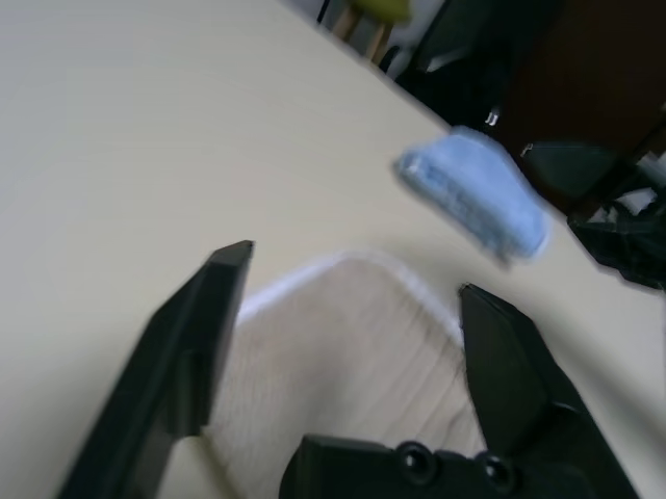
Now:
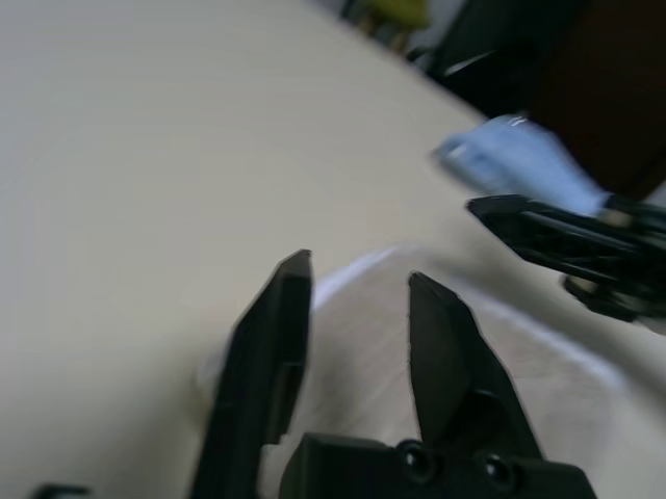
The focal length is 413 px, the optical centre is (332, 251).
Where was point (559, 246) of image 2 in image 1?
moved
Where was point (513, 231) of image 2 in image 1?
moved
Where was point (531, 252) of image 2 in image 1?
moved
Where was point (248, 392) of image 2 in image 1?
on the gripper
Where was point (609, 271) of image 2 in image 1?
moved
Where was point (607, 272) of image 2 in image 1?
moved
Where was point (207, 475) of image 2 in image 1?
on the gripper
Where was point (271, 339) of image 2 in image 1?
on the gripper
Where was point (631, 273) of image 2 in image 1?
moved
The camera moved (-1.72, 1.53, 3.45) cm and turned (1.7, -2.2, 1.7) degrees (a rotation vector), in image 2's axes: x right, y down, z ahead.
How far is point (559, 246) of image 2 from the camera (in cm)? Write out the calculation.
Match in image 1: it moved, so can't triangulate
Estimated depth ≈ 22.7 cm
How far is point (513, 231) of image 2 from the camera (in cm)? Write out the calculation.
Match in image 1: it moved, so can't triangulate
Estimated depth ≈ 23.4 cm
